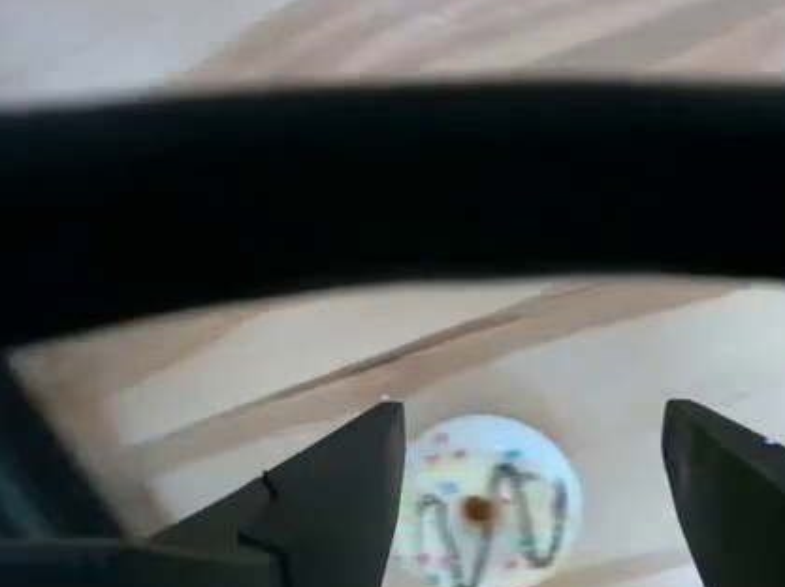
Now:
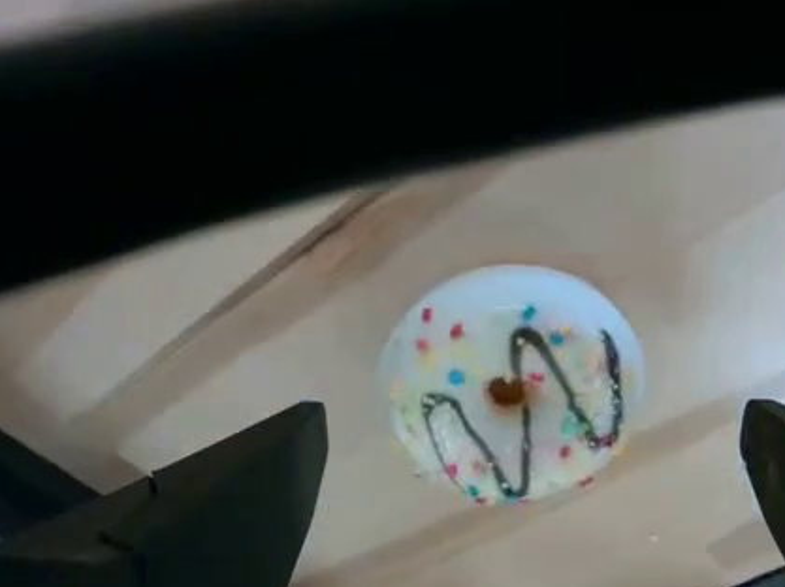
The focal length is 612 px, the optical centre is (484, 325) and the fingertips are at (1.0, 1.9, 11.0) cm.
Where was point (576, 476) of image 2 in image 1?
out of view
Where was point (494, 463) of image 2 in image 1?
[456, 561]
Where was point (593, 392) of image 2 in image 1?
[542, 521]
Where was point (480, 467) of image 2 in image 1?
[446, 562]
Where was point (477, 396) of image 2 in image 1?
[458, 506]
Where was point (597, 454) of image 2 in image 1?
[534, 572]
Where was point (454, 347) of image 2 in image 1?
[453, 465]
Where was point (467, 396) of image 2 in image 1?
[452, 503]
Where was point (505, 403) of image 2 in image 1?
[474, 518]
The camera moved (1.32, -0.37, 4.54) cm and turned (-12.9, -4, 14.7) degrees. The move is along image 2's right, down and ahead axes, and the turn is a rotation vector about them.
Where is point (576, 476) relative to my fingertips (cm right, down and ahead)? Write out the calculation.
In image 1: out of view, so can't triangulate
Estimated depth ≈ 12.5 cm
Right of the camera = (x - centre x) * depth / focal length = (576 - 484) * 12.5 / 612 = 1.9 cm
Down from the camera = (y - centre y) * depth / focal length = (476 - 325) * 12.5 / 612 = 3.1 cm
From the fingertips = (right, down, depth) - fingertips = (1.9, 3.1, 12.5) - (1.0, 1.9, 11.0) = (0.9, 1.2, 1.5) cm
Between the fingers? maybe
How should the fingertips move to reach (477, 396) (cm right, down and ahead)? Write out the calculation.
In image 1: (458, 506)
Lens distortion: small
Corrected for the turn = (458, 506) rotated by (12.9, 4, -14.7) degrees = (528, 360)
Shift in x = 528 - 477 = 51 px
Pixels from centre = 528 - 484 = 44 px
Depth = (focal length * move right - pixels from centre * move ahead) / shift = (612 * 1.32 - 44 * 4.54) / 51 = (807.84 - 199.76) / 51 = 608.08 / 51 = 11.9 cm
Right of the camera = (x - centre x) * depth / focal length = (477 - 484) * 11.9 / 612 = -0.1 cm
Down from the camera = (y - centre y) * depth / focal length = (396 - 325) * 11.9 / 612 = 1.4 cm
From the fingertips = (right, down, depth) - fingertips = (-0.1, 1.4, 11.9) - (1.0, 1.9, 11.0) = (-1.1, -0.5, 0.9) cm
Between the fingers? maybe
